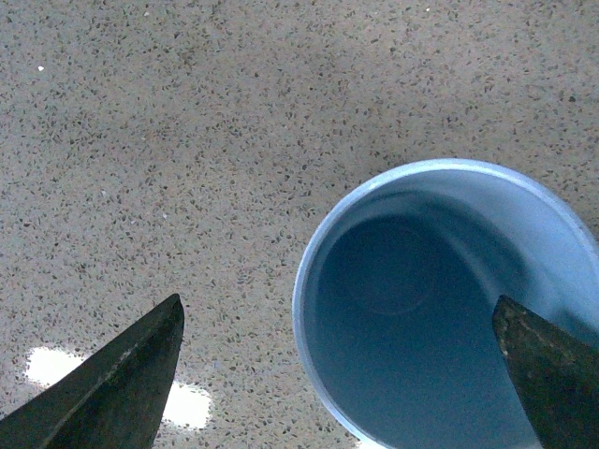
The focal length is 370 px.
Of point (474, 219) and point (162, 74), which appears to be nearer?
point (474, 219)

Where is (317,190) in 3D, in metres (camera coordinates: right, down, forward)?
(0.010, -0.021, 0.201)

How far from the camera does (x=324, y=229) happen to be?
93 mm

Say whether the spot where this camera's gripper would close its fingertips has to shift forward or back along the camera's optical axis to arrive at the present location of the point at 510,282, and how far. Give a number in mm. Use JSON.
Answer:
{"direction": "forward", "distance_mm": 26}

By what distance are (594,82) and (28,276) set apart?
325 mm

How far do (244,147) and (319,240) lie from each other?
0.414ft

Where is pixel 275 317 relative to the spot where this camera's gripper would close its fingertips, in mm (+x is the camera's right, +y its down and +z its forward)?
(-21, 26, 99)

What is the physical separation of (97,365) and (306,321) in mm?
48

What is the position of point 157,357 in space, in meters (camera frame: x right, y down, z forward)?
(-0.032, 0.029, 0.083)

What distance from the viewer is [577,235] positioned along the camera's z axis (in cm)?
9.1

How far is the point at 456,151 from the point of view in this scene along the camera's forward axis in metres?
0.196

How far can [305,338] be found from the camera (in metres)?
0.094

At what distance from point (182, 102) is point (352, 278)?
13.5 cm

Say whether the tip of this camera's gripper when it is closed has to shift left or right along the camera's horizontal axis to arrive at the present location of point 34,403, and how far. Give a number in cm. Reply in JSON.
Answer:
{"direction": "left", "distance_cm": 5.3}

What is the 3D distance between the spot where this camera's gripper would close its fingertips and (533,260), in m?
0.064

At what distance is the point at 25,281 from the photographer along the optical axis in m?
0.212

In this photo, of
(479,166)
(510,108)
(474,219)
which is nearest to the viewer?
(479,166)

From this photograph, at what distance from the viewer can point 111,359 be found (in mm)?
72

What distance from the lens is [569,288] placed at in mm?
99

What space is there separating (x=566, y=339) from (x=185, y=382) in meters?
0.183

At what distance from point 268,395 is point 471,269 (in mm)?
122

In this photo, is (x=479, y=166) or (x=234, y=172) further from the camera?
(x=234, y=172)

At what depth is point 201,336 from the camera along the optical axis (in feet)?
0.668

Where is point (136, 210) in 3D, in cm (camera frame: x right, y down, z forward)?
(-9.1, -1.1, 20.8)

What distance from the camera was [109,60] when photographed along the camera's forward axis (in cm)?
21.2

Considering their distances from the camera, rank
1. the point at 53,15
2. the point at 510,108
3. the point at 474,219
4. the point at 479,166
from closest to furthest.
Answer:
the point at 479,166, the point at 474,219, the point at 510,108, the point at 53,15

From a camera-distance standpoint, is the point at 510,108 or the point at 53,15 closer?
the point at 510,108
